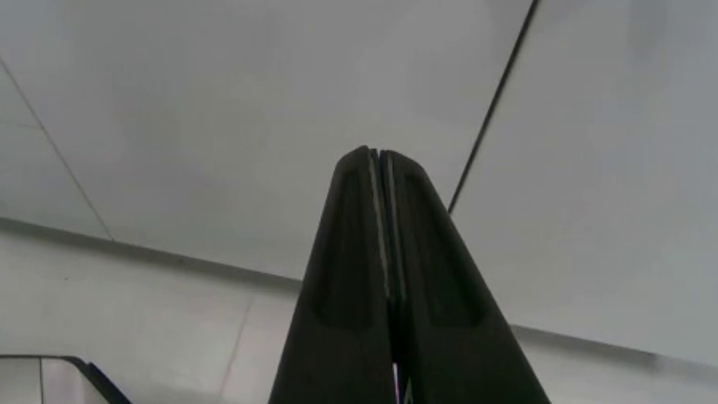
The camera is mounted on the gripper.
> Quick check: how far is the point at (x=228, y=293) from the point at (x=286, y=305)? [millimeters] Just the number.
86
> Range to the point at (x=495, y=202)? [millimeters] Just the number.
496
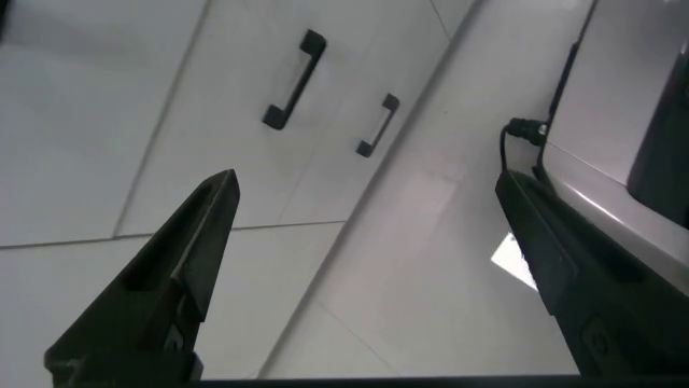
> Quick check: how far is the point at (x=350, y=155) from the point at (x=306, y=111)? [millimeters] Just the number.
147
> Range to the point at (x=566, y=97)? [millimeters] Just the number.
426
